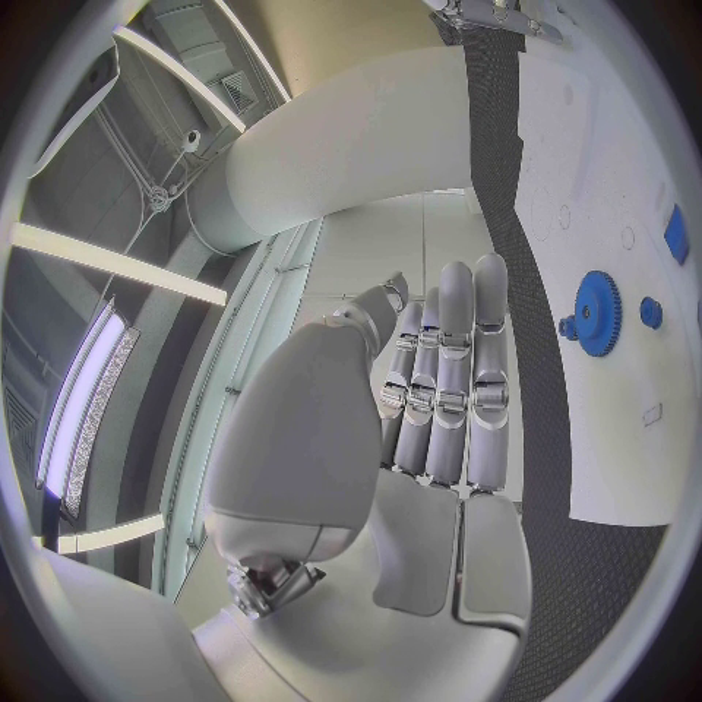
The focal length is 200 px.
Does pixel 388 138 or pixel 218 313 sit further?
pixel 218 313

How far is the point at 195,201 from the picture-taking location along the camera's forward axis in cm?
122.1

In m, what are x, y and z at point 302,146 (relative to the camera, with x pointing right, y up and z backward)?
(-0.305, 0.975, -0.916)

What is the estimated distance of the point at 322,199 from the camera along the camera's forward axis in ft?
4.000

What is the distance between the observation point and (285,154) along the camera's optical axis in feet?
3.136

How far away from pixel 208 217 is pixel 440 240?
6.494ft

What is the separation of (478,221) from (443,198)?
0.421 metres

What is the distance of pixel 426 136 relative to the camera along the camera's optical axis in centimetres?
75.9

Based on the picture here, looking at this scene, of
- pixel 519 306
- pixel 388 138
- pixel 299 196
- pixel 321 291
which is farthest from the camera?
pixel 321 291

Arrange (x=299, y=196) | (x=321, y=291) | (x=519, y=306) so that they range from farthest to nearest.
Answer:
(x=321, y=291), (x=299, y=196), (x=519, y=306)

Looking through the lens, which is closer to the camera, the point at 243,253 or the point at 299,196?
the point at 299,196

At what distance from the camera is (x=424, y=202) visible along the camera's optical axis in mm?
1630

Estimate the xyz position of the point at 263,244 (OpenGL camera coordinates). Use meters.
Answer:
(-0.921, 0.892, -1.816)

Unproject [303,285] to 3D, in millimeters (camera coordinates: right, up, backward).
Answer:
(-468, 504, -1783)

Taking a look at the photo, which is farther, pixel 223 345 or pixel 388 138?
pixel 223 345

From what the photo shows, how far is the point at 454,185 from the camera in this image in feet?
3.136

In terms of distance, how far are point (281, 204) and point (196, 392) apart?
1.383 m

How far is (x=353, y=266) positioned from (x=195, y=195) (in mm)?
1522

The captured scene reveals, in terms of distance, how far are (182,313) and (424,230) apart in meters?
2.259

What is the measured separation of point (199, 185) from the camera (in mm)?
1162

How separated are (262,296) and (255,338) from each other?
14.54 inches

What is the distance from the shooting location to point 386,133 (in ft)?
2.624

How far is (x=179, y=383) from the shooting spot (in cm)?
139.2
